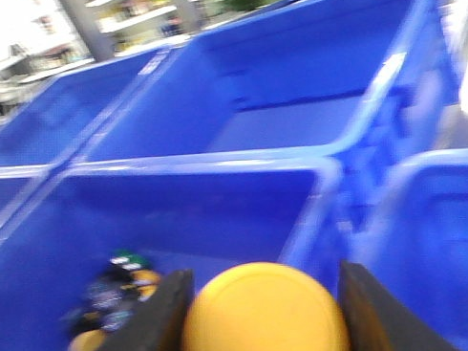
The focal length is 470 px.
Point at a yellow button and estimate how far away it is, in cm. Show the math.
Location: (266, 341)
Endpoints: (182, 338), (347, 338)
Apparent span = 347 - 182 = 165 px
True span: about 3.4 cm
Distance = focal length * true span / apparent span = 470 * 3.4 / 165 = 9.7 cm
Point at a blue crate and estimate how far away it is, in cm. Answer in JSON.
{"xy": [464, 242], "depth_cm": 36.2}
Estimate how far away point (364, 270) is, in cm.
10.9
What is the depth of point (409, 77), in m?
0.447
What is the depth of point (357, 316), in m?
0.097
